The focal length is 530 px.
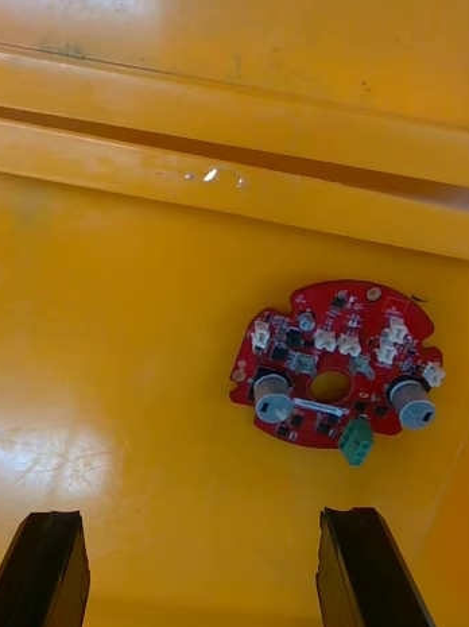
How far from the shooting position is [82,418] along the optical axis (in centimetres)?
25.3

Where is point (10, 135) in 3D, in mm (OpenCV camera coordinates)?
(-64, -51, 145)

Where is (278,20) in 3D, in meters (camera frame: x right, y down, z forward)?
(0.017, -0.113, 0.197)

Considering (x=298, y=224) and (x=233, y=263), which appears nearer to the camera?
(x=298, y=224)

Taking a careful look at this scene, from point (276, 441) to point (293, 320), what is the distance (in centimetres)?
7.1

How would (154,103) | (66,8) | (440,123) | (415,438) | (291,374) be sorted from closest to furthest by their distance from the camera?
(154,103)
(66,8)
(440,123)
(291,374)
(415,438)

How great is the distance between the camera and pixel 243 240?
0.23 meters

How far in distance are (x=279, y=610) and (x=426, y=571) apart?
83mm

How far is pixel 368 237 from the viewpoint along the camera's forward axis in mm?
166

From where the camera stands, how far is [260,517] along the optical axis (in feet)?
0.93

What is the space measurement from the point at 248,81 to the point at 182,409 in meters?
0.15

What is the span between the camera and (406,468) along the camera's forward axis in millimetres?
279

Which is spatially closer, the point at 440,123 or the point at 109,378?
the point at 440,123

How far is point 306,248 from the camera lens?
0.760 ft

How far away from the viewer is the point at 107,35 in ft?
0.64

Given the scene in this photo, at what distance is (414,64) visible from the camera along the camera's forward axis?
20.8cm

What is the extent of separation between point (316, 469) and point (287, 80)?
7.30 inches

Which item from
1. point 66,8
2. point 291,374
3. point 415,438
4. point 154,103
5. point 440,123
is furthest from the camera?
point 415,438

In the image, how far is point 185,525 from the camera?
11.06 inches

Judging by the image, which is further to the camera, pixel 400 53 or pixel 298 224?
pixel 400 53

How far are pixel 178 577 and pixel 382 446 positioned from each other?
0.427 ft

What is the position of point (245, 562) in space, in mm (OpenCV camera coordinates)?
(6, 133, 294)
